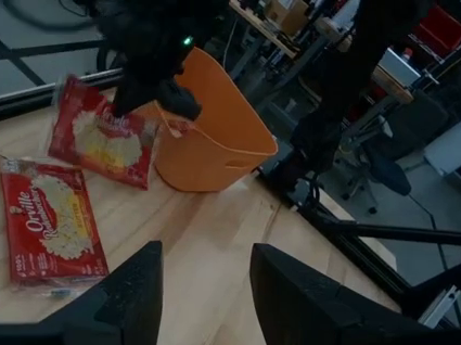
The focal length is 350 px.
### will need to grip the red popcorn bag at (54, 245), how wide is it
Answer in cm. No need to be exact. Just the number.
10

### Depth-wise, which is further back, the packet at (103, 142) or the red popcorn bag at (54, 245)?
packet

### Tell me how far into the scene the orange bin at (206, 156) sits, measured from the camera. Answer in cm. No need to be exact. Just the number.
50

